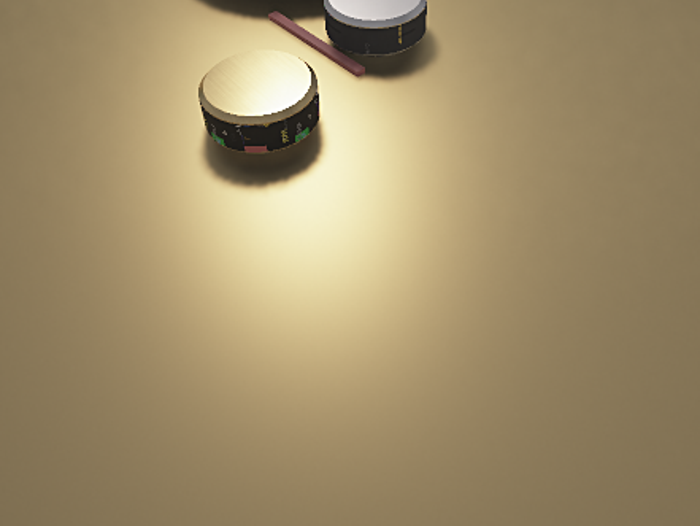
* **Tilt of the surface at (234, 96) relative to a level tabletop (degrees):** 0
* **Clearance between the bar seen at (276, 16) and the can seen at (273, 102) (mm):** 42
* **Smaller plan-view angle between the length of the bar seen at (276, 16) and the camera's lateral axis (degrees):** 48
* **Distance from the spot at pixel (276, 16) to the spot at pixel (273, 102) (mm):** 158
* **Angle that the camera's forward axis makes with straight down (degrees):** 40
